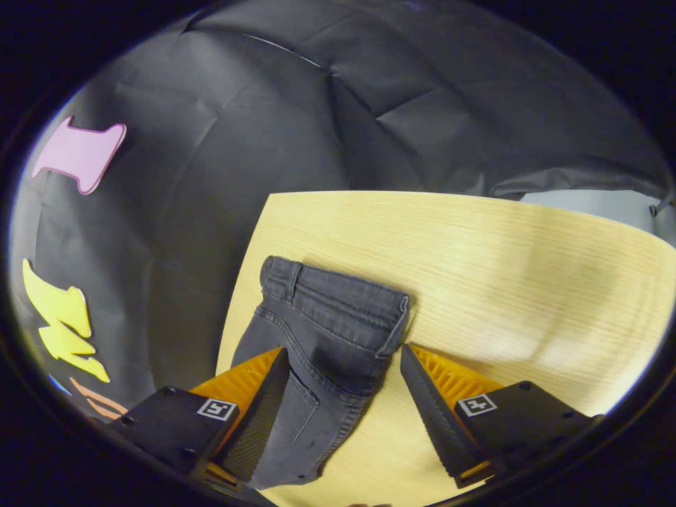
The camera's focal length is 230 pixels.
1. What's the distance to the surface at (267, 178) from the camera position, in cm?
42.3 centimetres
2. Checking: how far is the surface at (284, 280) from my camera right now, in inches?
8.7 inches
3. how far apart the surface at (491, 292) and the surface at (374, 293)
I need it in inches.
3.0 inches
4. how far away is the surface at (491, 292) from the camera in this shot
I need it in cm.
10.6 centimetres
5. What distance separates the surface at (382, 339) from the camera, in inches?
5.3 inches
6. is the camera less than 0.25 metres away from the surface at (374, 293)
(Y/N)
Y
